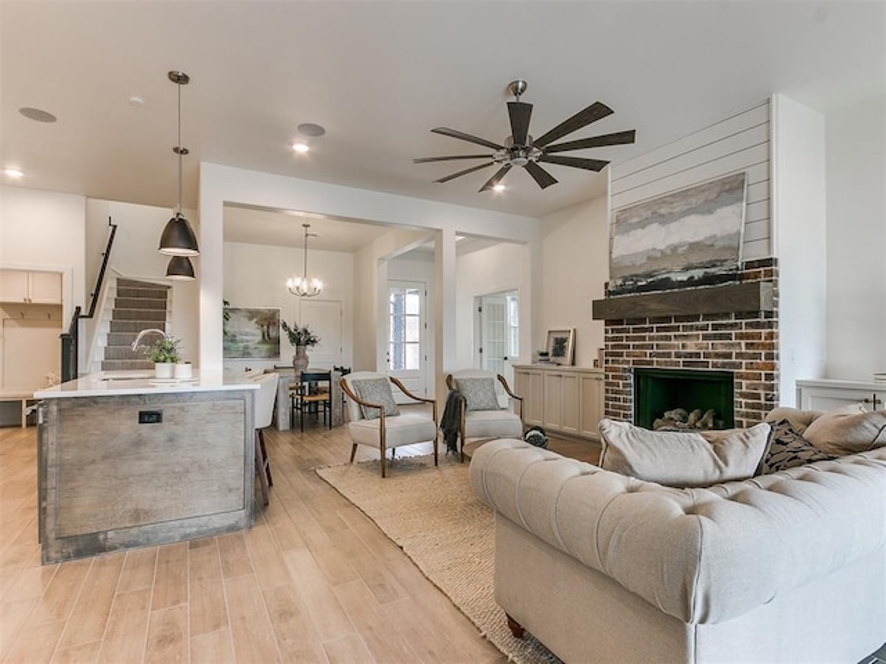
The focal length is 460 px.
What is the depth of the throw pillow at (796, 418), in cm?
228.7
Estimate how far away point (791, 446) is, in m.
1.73
